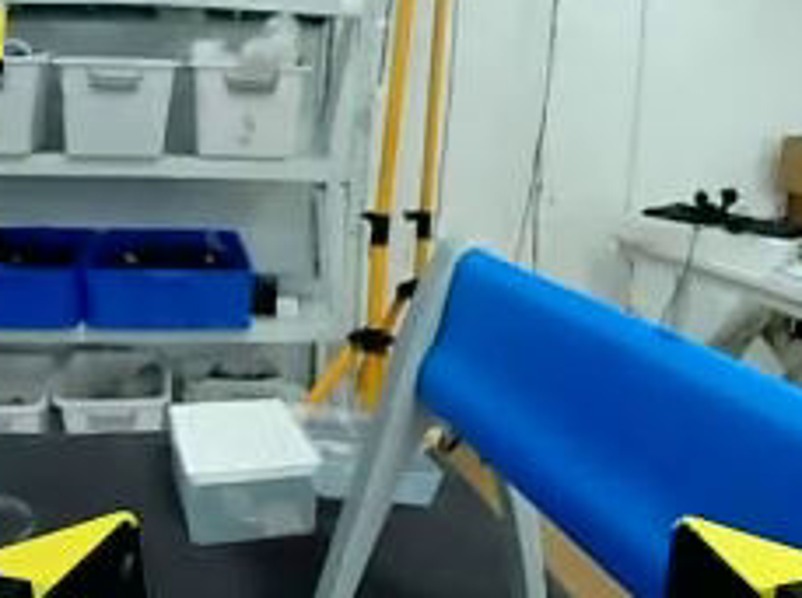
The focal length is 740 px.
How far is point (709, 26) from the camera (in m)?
2.80
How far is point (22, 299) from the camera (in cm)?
158.9
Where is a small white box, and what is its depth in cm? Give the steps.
Position in the image: (243, 466)
Opposite edges: (175, 476), (319, 464)
Span in pixels = √((319 - 175)² + (476 - 464)²) = 144 px
Real span ≈ 10.9 cm
Distance = focal length × real span / span in pixels = 740 × 10.9 / 144 = 56.0 cm
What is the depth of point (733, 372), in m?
0.18
